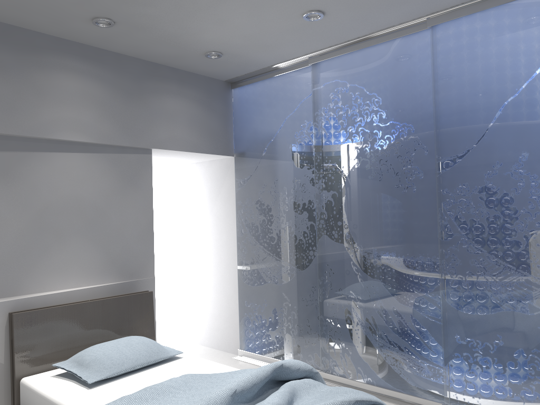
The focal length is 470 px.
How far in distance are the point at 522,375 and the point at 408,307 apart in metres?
0.81

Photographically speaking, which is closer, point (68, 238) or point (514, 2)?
point (514, 2)

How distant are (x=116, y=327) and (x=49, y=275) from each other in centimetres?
61

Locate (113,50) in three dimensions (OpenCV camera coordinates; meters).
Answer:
(-1.25, -1.21, 3.74)

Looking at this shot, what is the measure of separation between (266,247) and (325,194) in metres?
0.86

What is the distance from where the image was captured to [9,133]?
10.3 ft

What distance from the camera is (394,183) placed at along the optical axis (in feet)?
11.4

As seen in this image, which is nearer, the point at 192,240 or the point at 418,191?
the point at 418,191

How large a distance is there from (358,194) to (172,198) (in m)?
2.55

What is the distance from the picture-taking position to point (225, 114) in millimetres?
4660

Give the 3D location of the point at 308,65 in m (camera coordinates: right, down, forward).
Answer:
(0.33, -1.18, 4.04)

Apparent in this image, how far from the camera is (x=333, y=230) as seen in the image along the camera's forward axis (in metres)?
3.84

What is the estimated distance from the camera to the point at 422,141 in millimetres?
3314

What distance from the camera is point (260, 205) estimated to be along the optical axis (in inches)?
175

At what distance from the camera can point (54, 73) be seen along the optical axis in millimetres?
3389

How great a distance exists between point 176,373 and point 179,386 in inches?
15.5

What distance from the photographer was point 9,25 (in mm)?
3170

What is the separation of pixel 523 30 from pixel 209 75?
2.67 meters

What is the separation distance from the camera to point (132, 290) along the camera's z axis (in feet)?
12.5

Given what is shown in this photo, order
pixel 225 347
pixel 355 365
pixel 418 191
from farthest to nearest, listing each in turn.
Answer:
pixel 225 347 > pixel 355 365 > pixel 418 191

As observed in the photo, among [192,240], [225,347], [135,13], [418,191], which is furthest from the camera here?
[192,240]

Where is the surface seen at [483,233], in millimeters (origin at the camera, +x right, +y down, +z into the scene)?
(1374, 202, 3006)
